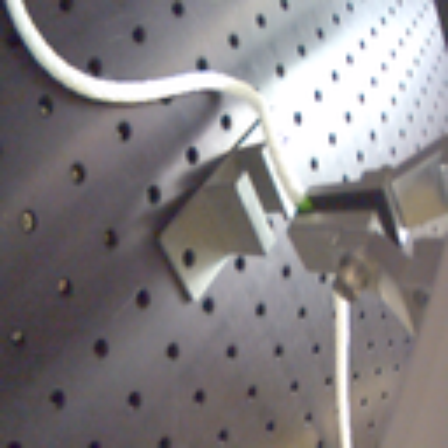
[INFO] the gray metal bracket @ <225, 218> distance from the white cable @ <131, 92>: 6 cm
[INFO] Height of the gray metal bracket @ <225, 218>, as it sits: 3 cm
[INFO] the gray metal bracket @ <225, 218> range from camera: 17 cm
